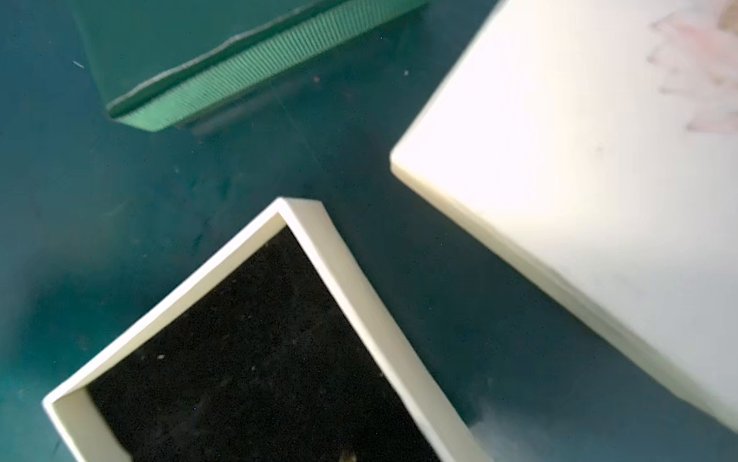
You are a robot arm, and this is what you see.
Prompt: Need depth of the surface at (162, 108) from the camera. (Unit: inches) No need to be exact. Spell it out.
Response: Four inches

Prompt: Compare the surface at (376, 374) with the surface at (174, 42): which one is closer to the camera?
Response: The surface at (174, 42)

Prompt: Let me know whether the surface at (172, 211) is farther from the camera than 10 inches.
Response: Nope

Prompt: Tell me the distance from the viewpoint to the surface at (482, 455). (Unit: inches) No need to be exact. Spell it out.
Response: Five inches

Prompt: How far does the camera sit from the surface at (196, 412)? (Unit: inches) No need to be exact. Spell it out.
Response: Five inches

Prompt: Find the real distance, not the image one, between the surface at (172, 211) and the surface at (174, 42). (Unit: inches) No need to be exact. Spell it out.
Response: Two inches

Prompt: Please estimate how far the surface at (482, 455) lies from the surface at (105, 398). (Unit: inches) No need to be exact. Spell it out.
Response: Four inches

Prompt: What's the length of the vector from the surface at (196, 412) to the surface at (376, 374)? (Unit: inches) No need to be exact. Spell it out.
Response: Two inches

